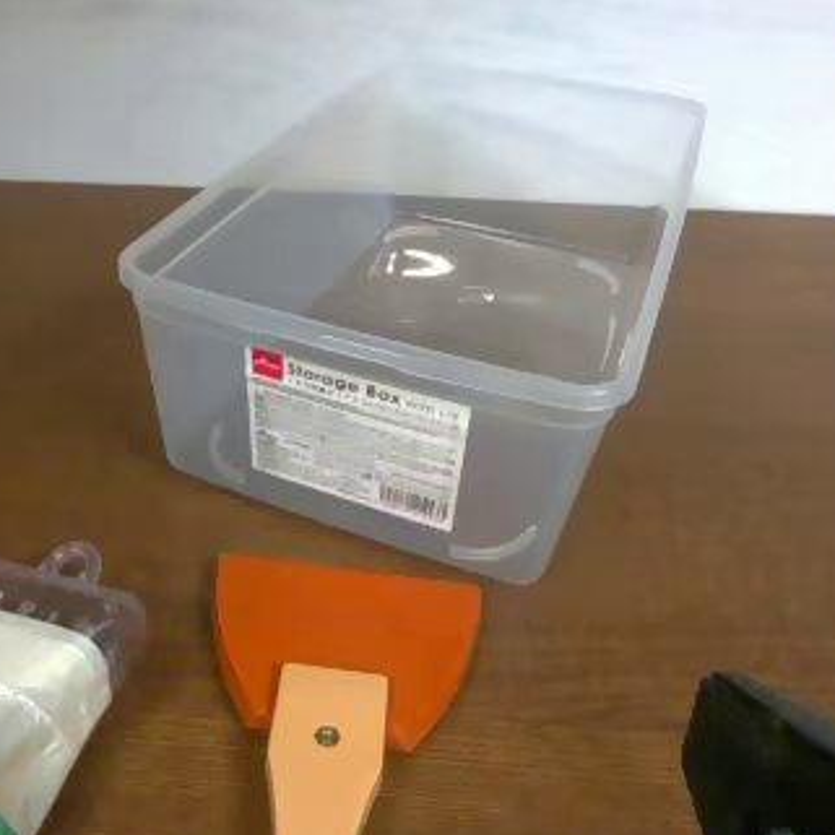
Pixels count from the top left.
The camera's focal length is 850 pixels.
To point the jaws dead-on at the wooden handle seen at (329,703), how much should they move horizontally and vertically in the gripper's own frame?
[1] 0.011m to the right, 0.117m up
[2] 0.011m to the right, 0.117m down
[2] 0.011m to the right, 0.117m down
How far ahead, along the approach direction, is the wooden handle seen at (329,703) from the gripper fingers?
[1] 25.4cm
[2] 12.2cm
[2] 12.2cm
